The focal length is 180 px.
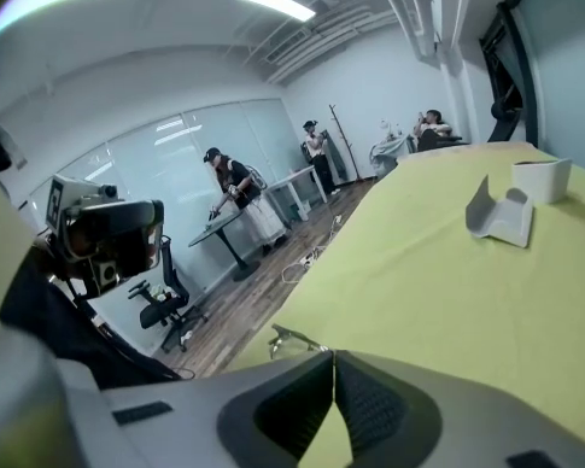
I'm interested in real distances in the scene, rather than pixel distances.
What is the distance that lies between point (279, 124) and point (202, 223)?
8.085 feet

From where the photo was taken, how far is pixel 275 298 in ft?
5.43

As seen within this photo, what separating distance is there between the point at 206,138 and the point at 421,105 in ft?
11.11

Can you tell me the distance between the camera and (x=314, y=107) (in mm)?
3360

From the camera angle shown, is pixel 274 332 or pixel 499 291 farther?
pixel 274 332

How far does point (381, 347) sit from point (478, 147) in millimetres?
1116

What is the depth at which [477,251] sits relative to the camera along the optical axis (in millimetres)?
173

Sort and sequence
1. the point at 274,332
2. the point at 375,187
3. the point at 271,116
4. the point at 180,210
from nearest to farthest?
the point at 274,332
the point at 375,187
the point at 180,210
the point at 271,116

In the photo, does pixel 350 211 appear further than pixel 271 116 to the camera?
No

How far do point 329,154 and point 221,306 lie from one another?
11.268ft

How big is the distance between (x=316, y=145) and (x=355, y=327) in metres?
3.88

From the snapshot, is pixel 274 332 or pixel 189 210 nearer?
pixel 274 332

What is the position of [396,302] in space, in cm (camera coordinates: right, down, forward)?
(12.6, 8.3, 18.8)

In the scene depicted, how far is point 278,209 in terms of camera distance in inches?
129.92

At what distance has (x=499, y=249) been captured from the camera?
0.494 ft

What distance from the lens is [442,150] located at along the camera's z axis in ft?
2.55

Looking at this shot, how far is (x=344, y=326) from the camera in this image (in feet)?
0.66

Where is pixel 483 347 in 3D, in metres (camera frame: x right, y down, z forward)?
(0.168, 0.100, 0.086)

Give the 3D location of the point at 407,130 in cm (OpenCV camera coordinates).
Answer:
(186.6, -186.7, 256.8)

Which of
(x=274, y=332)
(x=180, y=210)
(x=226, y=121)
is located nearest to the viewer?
(x=274, y=332)

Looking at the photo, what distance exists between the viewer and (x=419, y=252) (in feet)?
0.77

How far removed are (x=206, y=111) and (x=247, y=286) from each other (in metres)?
2.69

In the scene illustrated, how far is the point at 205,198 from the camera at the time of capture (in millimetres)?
2589
